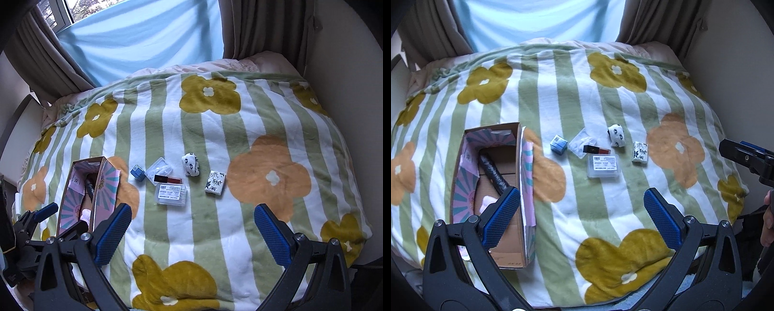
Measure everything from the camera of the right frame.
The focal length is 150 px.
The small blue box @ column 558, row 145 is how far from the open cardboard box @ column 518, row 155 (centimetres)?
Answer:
13.1
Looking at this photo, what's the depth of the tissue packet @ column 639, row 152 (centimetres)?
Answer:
42.5
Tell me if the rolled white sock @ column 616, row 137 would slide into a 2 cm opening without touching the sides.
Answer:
No
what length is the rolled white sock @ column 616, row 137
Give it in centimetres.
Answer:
6.9
